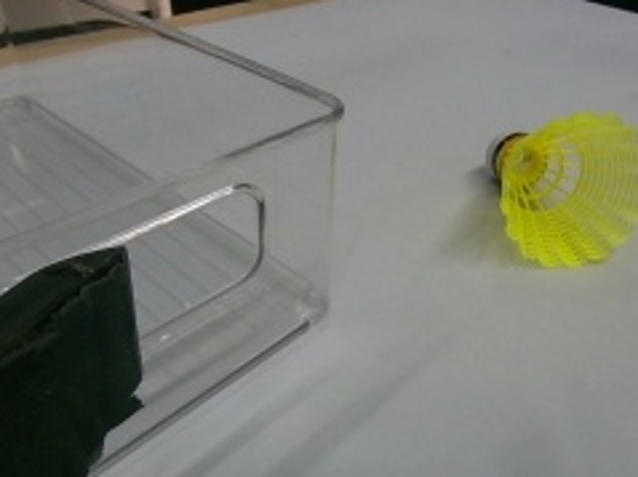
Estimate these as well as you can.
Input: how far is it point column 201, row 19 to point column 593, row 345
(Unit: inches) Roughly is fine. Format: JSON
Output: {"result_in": 16}
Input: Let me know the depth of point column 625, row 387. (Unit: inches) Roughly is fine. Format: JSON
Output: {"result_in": 7}
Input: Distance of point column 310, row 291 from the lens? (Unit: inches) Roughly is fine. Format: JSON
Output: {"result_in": 8}
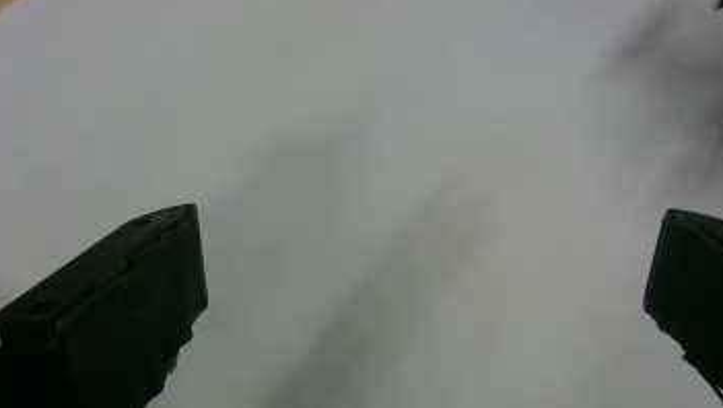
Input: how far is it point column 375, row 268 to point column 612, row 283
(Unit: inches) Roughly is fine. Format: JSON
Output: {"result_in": 5}
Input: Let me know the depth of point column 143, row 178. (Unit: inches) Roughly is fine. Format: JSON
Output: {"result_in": 10}
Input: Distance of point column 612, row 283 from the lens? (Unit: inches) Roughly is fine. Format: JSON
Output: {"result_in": 9}
